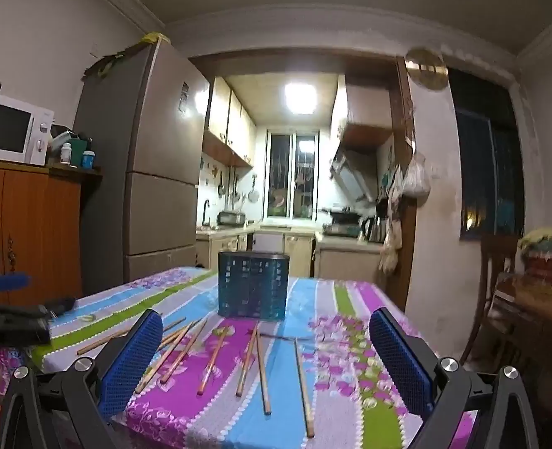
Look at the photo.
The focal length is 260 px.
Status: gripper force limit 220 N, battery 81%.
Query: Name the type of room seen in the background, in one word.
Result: Kitchen
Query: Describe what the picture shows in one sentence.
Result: Several wooden sticks lie in front of a dark blue basket-like holder on a colourful striped and floral tablecloth, with a lit kitchen behind and gripper fingers at the bottom edge.
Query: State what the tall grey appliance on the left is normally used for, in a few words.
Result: Keeping food cold
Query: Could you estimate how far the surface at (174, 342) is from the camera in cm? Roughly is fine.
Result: 36 centimeters.
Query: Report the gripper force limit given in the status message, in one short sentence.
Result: The gripper force limit is 220 N.
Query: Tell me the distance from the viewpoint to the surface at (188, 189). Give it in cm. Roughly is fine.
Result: I'd estimate 135 centimeters.
